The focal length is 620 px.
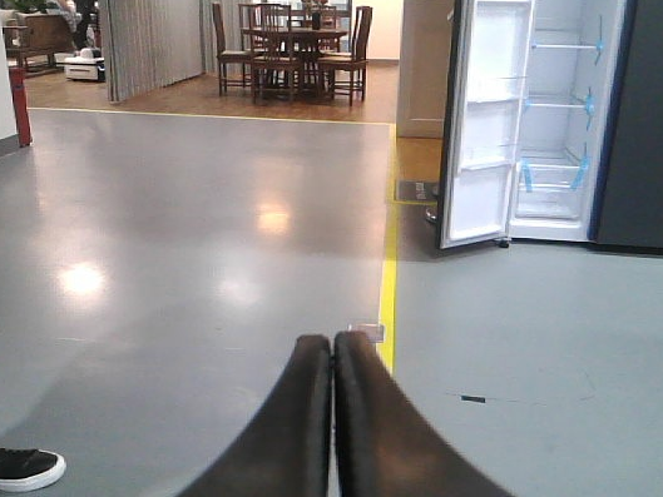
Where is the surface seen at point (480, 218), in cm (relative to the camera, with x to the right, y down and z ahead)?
(63.8, -12.9, 265.1)

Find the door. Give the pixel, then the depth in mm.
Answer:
(480,109), 2439 mm

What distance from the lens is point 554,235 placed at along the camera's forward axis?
2826 mm

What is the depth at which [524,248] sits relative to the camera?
277.1 cm

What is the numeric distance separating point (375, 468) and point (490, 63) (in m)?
2.515

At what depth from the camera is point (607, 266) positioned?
8.499 feet

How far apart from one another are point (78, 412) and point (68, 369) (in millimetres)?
219

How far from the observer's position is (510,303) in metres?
2.261

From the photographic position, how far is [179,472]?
1.434m

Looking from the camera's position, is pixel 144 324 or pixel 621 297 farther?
pixel 621 297

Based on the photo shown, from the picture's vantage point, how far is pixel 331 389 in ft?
0.317

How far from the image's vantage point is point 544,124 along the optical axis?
10.081 ft

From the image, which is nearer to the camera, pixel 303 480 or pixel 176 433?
pixel 303 480

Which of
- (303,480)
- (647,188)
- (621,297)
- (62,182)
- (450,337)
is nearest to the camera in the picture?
(303,480)

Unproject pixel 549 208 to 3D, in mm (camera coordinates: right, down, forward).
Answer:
(990, -183, 2818)

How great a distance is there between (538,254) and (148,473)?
189.2 cm

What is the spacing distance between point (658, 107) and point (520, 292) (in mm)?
969

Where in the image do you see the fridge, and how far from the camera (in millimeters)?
(567, 70), 2977 millimeters

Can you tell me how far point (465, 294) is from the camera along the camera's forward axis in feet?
7.623
